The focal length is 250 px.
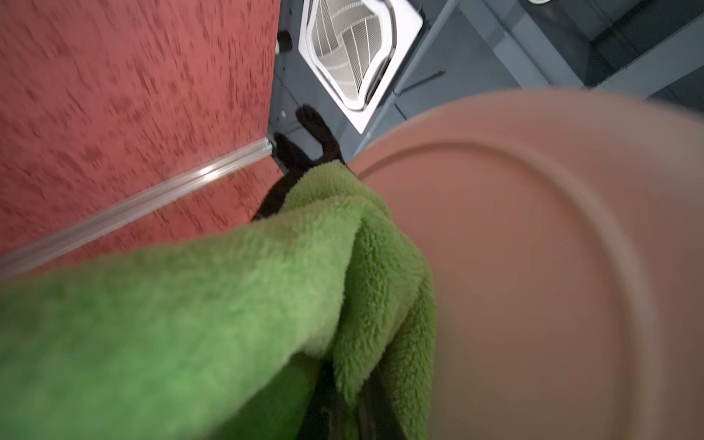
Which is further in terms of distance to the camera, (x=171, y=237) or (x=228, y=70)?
(x=171, y=237)

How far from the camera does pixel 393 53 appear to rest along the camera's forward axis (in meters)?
1.593

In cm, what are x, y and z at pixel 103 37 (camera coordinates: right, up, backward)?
(-32.6, 22.4, -32.0)

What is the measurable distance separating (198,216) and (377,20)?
5.126 ft

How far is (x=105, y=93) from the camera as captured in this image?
37.6 centimetres

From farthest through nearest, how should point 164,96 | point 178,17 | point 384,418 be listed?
point 164,96 > point 178,17 > point 384,418

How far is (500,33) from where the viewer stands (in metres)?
1.430

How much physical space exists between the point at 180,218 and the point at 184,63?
392 millimetres

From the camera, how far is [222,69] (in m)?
0.472

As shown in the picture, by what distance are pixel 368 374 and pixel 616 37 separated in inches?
91.58

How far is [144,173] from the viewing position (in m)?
0.570

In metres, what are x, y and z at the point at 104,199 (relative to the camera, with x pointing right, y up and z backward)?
(-0.561, 0.043, -0.558)

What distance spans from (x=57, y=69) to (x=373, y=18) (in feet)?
5.493

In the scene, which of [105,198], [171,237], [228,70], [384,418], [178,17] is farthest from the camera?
[171,237]

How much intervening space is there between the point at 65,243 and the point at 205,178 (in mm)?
316

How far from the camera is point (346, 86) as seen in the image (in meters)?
1.997

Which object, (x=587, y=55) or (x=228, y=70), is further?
(x=587, y=55)

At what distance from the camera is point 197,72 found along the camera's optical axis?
0.443m

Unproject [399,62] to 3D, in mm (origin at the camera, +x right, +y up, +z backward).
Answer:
(306, 955, -1596)

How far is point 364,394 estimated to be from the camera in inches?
2.70

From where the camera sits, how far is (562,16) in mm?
1499

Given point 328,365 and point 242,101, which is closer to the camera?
point 328,365

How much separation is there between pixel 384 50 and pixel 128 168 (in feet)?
5.220
